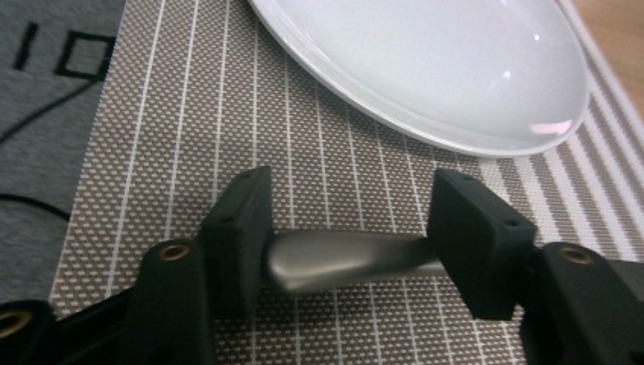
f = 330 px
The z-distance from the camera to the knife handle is eighty-five millimetres.
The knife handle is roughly thirteen millimetres across.
